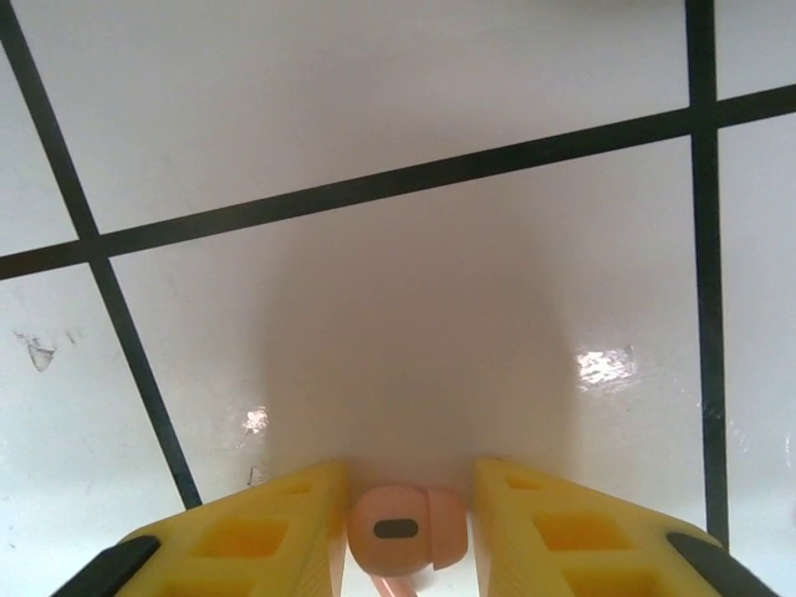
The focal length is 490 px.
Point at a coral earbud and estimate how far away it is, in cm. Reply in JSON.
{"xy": [404, 529], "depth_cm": 8.5}
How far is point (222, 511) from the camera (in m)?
0.071
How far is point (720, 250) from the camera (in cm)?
7.8
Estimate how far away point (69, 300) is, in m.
0.086
